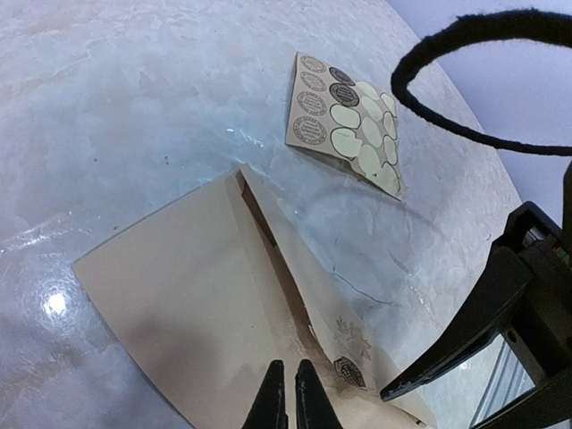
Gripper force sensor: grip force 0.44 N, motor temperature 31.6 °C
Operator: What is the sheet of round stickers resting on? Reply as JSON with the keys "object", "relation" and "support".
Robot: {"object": "sheet of round stickers", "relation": "on", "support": "shiny pale tabletop"}
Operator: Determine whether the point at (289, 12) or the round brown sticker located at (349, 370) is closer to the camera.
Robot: The round brown sticker located at (349, 370).
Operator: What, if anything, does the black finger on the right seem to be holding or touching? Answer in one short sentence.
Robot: Its tip appears to be touching the edge of the brown paper envelope.
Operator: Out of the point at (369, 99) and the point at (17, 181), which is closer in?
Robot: The point at (17, 181).
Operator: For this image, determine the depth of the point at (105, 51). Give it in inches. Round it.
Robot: 6 in.
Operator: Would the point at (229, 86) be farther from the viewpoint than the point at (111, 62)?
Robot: Yes.
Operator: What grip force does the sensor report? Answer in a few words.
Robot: 0.44 N
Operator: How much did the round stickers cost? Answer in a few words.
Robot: Can't tell from the photo.
